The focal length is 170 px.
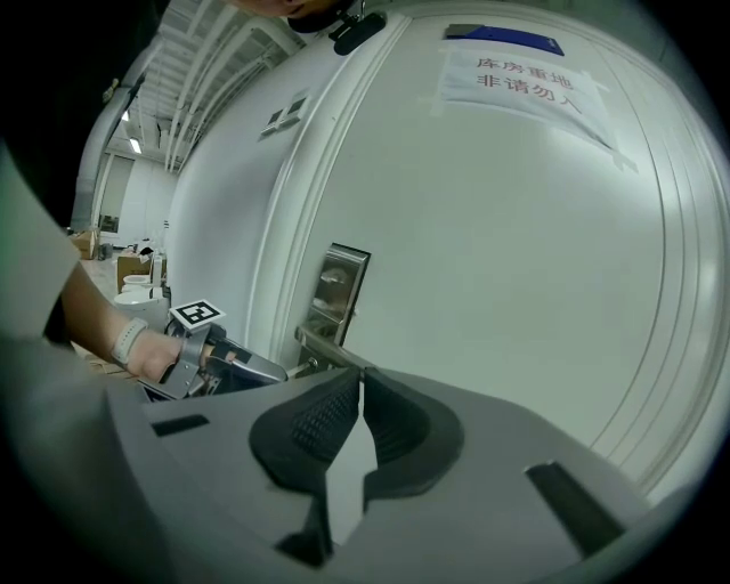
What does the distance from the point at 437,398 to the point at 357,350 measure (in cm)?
19.4

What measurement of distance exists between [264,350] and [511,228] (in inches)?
19.08

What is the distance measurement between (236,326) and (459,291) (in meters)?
0.53

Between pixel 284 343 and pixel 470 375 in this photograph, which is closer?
pixel 470 375

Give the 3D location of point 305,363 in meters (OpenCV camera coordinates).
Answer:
(-0.104, 0.135, 0.278)

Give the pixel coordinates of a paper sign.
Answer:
(526,79)

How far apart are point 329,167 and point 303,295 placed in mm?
244

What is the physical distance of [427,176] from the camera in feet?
0.69

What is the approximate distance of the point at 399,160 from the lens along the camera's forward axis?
0.743 ft

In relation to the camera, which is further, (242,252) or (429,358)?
(242,252)

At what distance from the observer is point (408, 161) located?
22.0cm

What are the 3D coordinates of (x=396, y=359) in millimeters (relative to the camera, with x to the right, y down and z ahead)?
(44, 101, 223)

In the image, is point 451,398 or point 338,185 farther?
point 338,185

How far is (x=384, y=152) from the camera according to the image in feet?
0.78

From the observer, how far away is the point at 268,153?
39.9cm

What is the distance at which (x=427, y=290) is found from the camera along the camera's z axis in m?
0.21

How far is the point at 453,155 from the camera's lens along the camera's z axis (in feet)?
0.63

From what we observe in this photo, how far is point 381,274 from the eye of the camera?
23.6cm

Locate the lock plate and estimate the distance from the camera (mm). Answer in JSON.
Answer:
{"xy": [337, 290], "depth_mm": 255}
